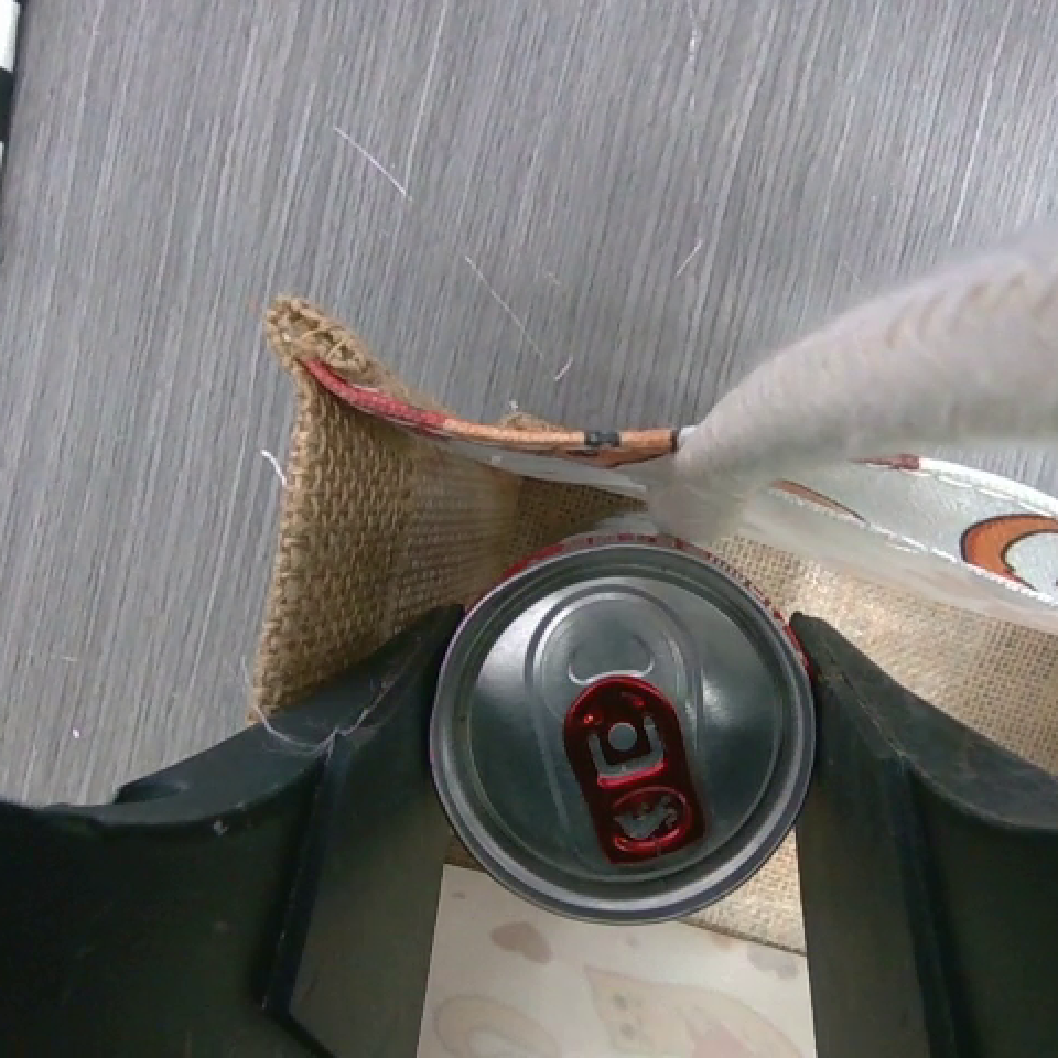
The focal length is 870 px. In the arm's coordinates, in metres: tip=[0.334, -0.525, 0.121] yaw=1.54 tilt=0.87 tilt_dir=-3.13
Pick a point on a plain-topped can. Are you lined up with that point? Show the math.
Plain-topped can: at (624, 706)
Spot straight below the gripper: (619, 631)
Offset right in the picture ≈ 0.003 m
Offset up in the picture ≈ -0.005 m
Picture right, in the arm's axes = (cos(yaw), sin(yaw)) = (cos(1.54), sin(1.54)) = (0.031, 1.000)
Picture up, in the arm's axes = (-sin(yaw), cos(yaw)) = (-1.000, 0.031)
Move = offset right * picture right + offset up * picture up = 0.003 * (0.031, 1.000) + (-0.005) * (-1.000, 0.031) = (0.005, 0.003) m
Goal = tip + move = (0.334, -0.525) + (0.005, 0.003) = (0.339, -0.522) m
Length of the move = sqrt(0.005^2 + 0.003^2) = 0.006 m
Lined up (within 0.02 m)? 0.006 < 0.02, so yes
